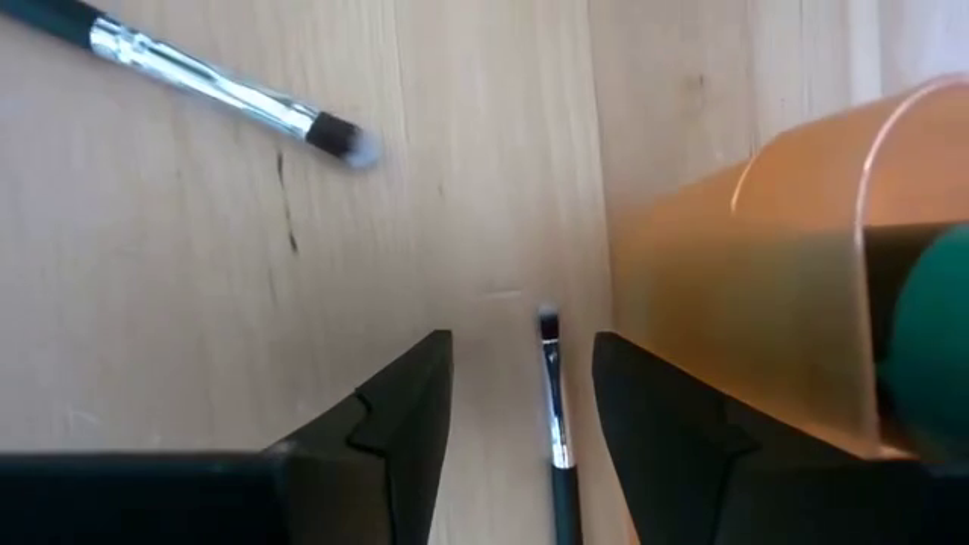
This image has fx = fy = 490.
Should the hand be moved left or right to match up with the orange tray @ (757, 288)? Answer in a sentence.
I'm going with right.

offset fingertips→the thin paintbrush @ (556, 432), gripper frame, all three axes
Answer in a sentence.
The thin paintbrush @ (556, 432) is 0.007m right, 0.019m down and 0.004m back.

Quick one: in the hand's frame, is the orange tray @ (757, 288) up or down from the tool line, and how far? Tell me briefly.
Estimate: 0.026m up.

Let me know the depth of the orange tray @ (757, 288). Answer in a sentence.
The camera is 0.075m from the orange tray @ (757, 288).

